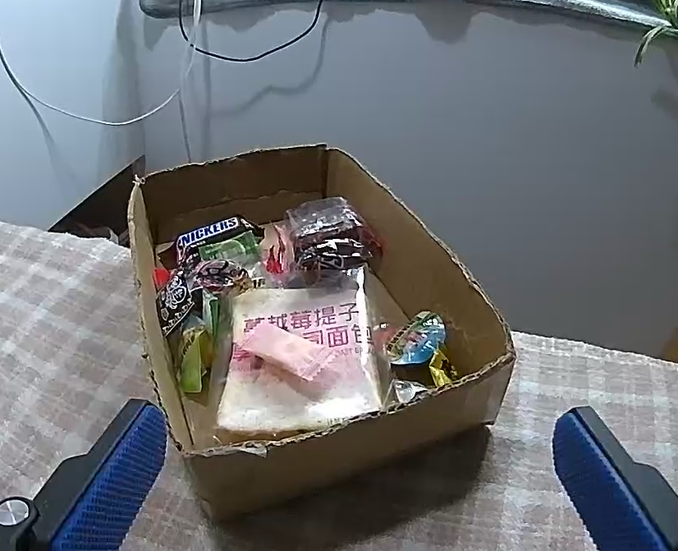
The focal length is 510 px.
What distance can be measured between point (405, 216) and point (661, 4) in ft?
1.420

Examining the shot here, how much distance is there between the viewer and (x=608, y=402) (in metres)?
0.277

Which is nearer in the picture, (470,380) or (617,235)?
(470,380)

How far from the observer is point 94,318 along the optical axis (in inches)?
12.98

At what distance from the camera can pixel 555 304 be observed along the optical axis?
0.768 m

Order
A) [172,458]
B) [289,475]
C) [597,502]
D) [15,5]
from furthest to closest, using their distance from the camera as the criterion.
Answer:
[15,5], [172,458], [289,475], [597,502]

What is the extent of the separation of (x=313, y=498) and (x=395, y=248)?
176 millimetres

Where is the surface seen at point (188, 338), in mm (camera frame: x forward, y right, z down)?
(279, -86, 36)

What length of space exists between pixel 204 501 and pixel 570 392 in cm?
22.1

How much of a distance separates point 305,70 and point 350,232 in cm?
41.1

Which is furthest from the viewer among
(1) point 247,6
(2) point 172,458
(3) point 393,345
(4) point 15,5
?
(1) point 247,6

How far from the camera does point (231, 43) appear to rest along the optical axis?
2.220ft

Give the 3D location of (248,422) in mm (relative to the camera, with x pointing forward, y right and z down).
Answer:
(225, -42, 68)

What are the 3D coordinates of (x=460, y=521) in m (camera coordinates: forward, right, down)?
(0.224, 0.059, 0.121)

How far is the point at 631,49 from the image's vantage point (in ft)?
1.696

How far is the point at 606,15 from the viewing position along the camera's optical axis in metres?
0.503

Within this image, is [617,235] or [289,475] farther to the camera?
[617,235]

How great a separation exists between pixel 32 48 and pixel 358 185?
1.623 feet

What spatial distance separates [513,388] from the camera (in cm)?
28.9

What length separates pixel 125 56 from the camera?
0.713 metres

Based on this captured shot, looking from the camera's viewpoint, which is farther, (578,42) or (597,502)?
(578,42)

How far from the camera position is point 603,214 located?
2.152 ft

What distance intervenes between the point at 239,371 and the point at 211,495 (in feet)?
0.221
